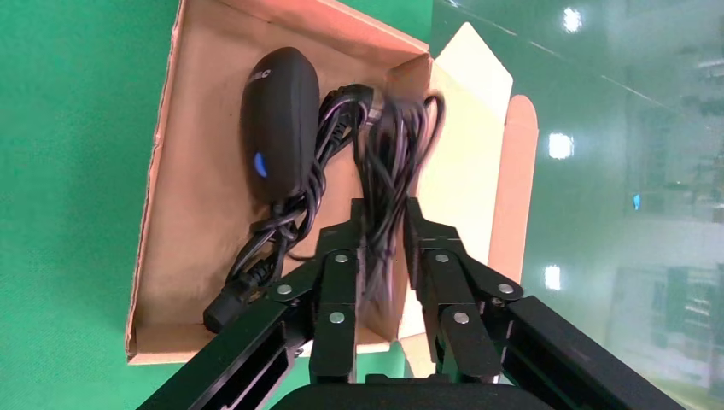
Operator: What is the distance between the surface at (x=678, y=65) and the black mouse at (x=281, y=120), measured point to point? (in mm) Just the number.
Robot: 824
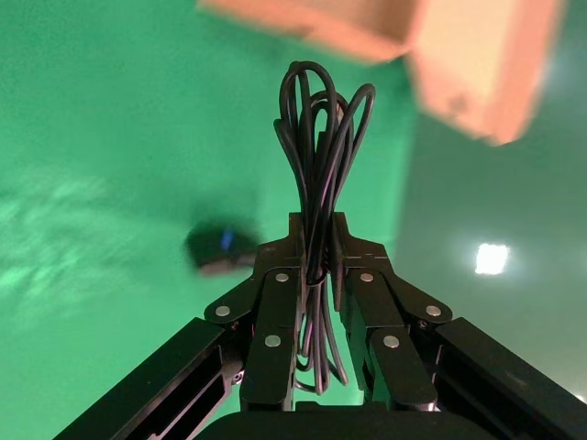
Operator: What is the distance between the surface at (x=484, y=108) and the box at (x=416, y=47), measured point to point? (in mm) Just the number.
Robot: 118
